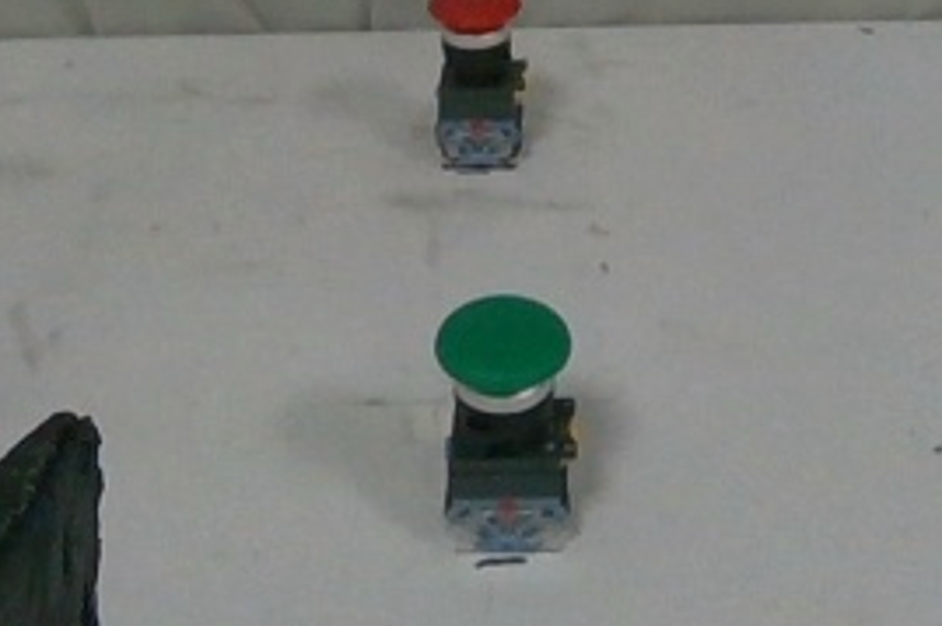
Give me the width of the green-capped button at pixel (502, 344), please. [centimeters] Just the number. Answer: 4
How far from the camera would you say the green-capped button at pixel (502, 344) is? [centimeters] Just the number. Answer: 39
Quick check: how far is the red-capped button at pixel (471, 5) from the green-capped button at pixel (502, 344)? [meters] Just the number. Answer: 0.22
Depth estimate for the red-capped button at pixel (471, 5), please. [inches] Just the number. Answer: 23
